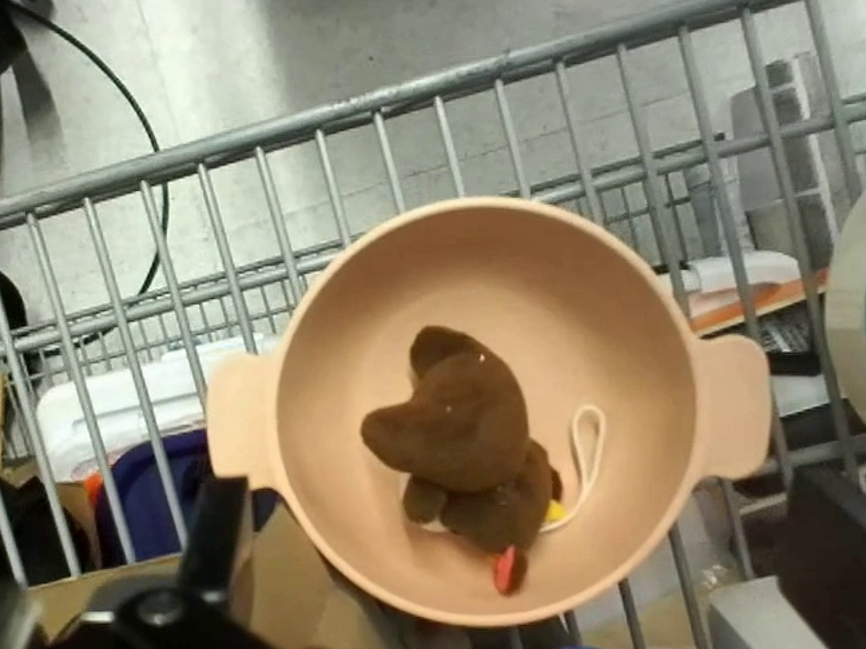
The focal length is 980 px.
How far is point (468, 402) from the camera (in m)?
0.263
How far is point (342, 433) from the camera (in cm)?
29.2
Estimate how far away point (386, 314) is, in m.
0.296
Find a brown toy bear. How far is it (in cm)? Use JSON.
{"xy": [447, 437], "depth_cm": 26.1}
